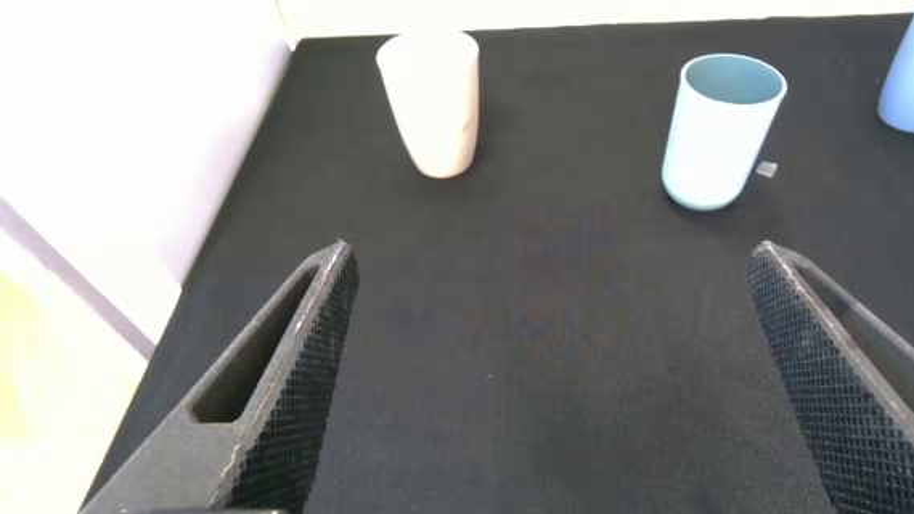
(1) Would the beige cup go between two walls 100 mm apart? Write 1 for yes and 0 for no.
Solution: 1
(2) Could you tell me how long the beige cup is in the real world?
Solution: Roughly 116 mm.
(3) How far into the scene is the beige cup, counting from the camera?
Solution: Approximately 427 mm.
